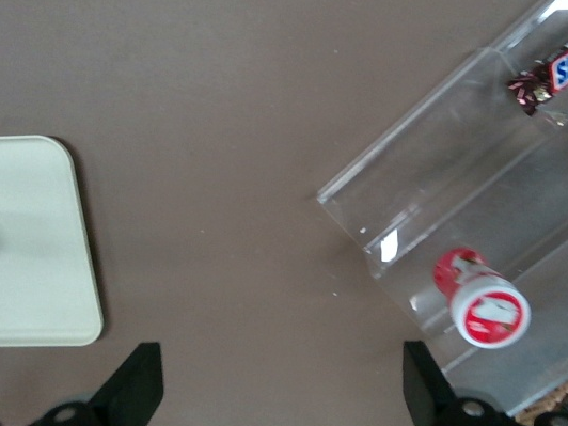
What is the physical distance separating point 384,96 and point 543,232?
239 millimetres

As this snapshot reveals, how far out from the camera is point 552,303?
471mm

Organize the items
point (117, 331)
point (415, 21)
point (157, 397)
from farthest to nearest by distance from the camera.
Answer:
1. point (117, 331)
2. point (415, 21)
3. point (157, 397)

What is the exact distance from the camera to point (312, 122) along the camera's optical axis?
44.2 centimetres

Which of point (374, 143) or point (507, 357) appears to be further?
point (507, 357)

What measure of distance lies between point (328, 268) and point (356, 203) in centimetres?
8.6

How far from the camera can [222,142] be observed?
1.502ft

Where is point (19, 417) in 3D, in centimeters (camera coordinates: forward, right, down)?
(59.4, -36.3, 28.2)

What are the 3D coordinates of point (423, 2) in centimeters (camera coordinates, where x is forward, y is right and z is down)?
(39.7, 13.9, -21.1)

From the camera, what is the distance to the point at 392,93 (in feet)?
1.392

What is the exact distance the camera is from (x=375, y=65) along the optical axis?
41.9 centimetres

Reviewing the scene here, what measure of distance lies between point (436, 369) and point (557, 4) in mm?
434

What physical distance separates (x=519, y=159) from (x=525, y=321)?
0.664ft

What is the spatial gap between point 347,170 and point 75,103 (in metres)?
0.308

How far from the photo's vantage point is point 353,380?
1.733ft

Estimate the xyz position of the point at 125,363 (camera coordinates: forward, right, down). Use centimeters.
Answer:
(12.6, -4.7, 4.5)

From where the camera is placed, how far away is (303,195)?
466mm

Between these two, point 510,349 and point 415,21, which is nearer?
point 415,21

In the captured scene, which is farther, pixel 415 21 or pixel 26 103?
pixel 26 103

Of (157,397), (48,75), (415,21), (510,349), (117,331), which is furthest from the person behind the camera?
(117,331)

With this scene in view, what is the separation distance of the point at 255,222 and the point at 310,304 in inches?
4.80

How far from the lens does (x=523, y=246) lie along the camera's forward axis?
0.455 metres

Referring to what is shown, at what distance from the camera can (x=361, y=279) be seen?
19.19 inches
